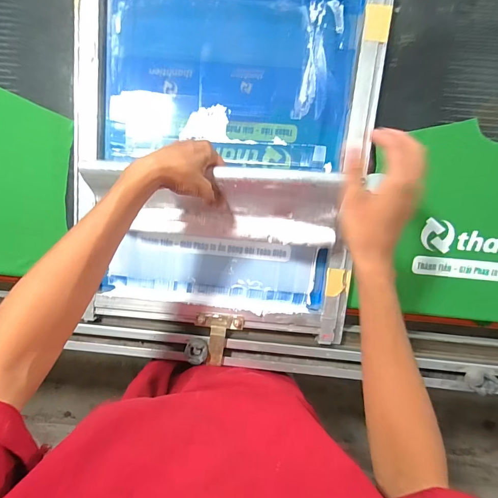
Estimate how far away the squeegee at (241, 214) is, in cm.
47.6
